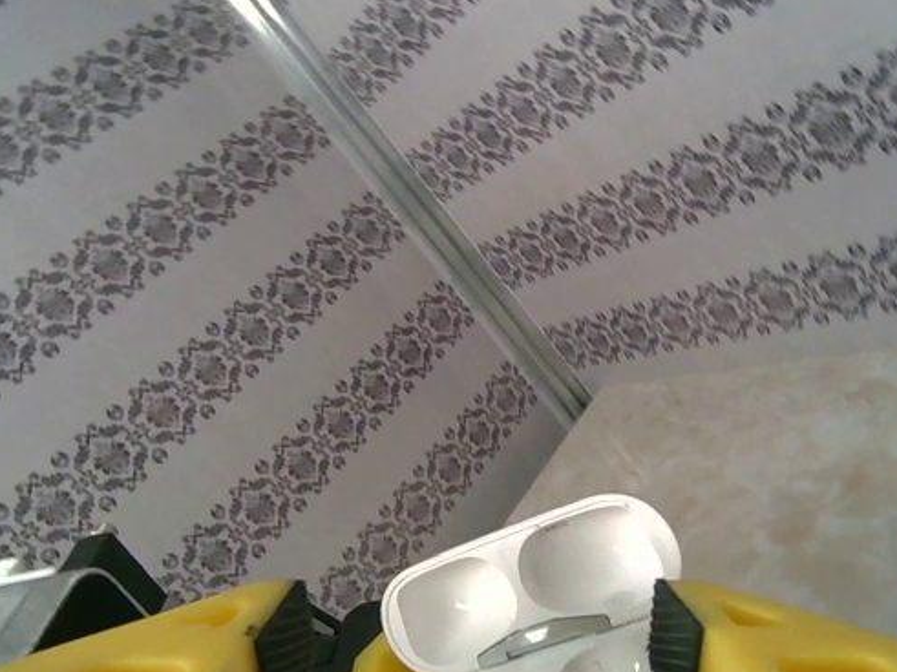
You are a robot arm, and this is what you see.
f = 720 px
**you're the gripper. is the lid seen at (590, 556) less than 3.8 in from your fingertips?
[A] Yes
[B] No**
A

